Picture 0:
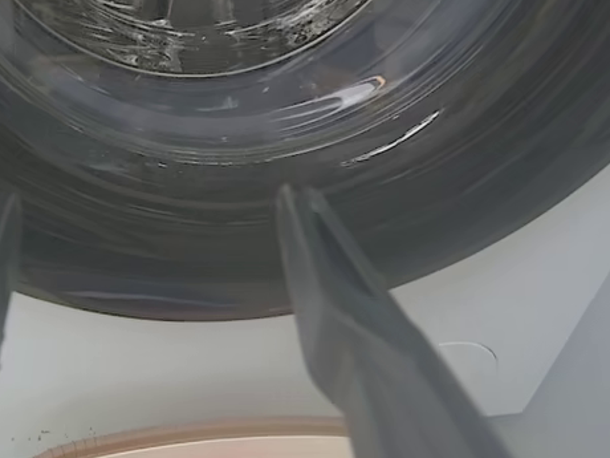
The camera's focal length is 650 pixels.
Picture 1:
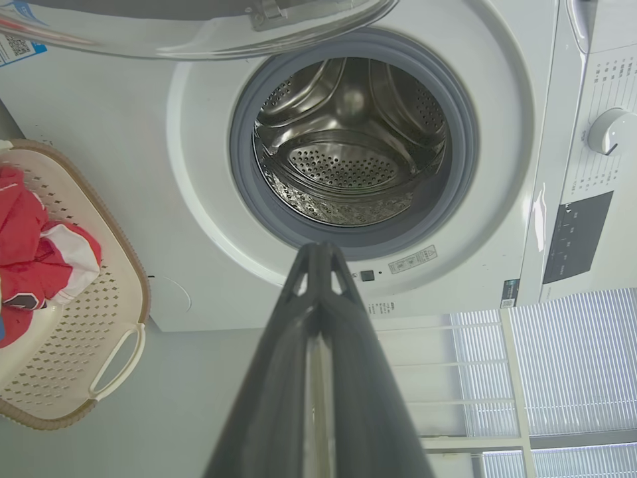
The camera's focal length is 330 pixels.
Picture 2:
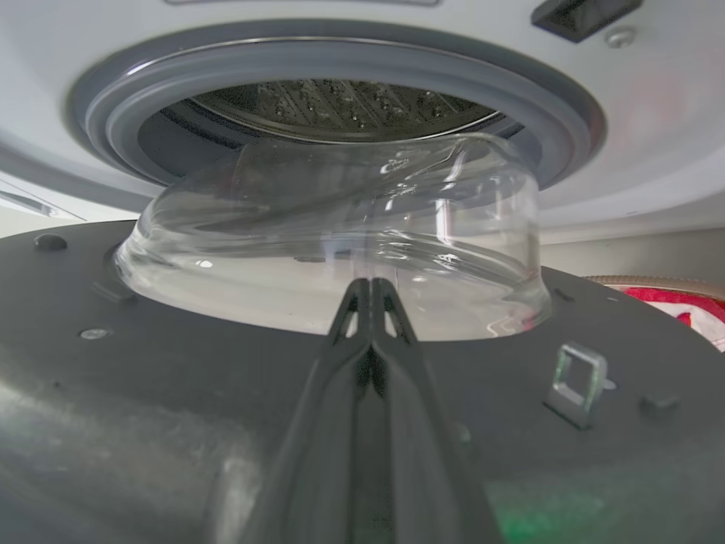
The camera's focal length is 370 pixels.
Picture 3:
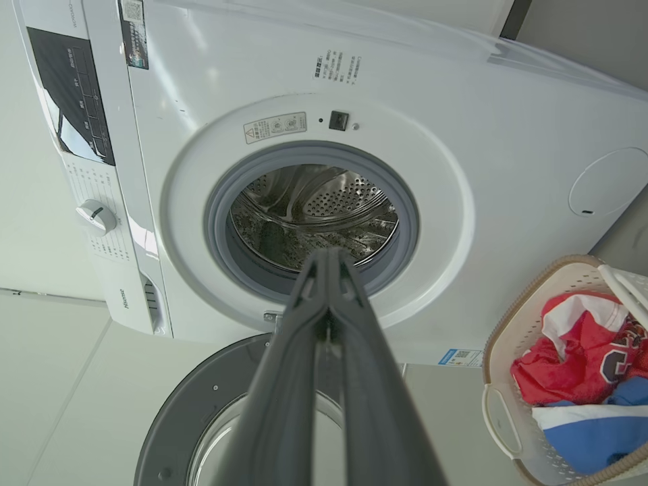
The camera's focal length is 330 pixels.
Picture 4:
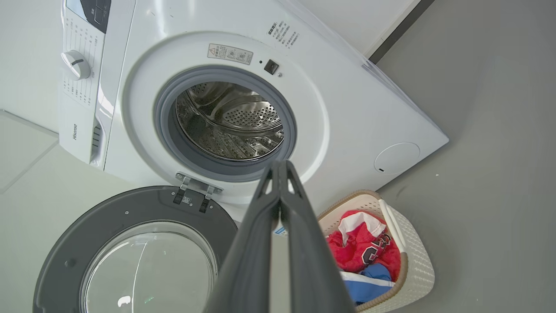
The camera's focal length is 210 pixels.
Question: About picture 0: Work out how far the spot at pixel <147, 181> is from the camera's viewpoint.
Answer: 34.5 cm.

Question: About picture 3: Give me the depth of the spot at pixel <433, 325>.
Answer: 66.3 cm.

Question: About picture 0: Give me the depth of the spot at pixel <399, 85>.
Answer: 38.2 cm.

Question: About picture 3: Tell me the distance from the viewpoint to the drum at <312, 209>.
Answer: 94.8 cm.

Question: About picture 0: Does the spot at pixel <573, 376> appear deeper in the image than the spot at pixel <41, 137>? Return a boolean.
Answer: True

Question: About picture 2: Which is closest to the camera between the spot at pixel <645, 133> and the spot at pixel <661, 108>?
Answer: The spot at pixel <661, 108>.

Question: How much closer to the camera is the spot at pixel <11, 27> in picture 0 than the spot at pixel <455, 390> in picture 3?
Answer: 65.3 cm.

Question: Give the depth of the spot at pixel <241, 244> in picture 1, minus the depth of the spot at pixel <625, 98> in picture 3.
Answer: 17.3 cm.

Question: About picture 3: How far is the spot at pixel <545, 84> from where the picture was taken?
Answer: 37.2 cm.

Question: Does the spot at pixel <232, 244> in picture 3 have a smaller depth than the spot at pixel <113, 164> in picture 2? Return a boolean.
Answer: False

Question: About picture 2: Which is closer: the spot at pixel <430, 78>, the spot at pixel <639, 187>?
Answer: The spot at pixel <430, 78>.

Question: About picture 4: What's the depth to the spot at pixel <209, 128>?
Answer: 91.4 cm.

